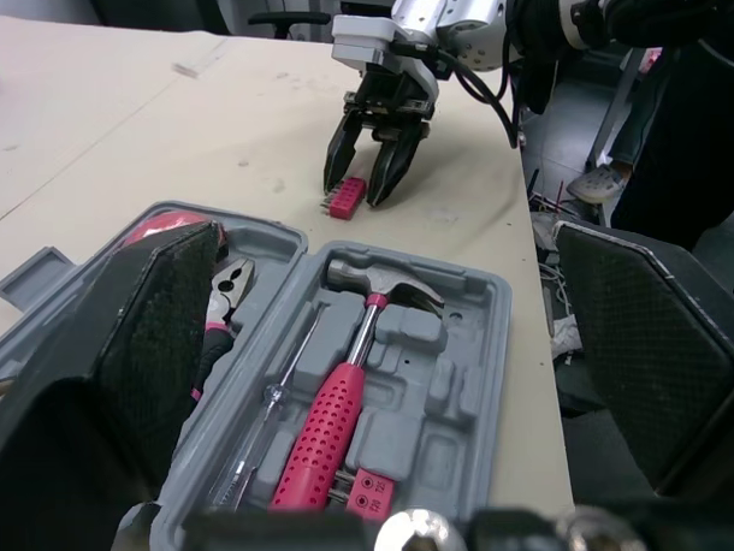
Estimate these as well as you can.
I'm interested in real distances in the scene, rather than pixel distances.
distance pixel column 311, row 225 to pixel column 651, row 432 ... 30 cm
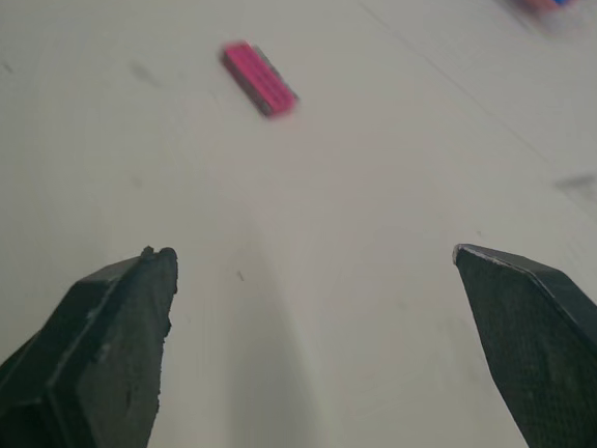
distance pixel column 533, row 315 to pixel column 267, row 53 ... 20 cm
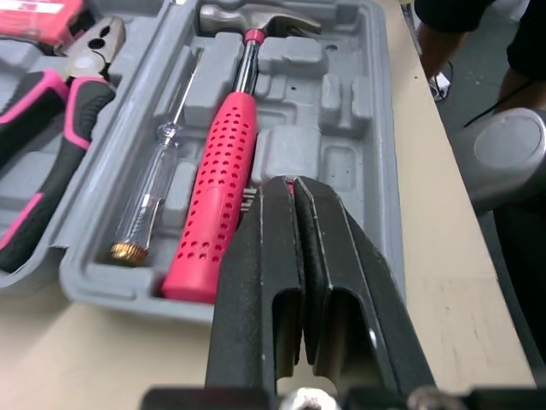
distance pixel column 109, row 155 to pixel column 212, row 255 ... 6 cm
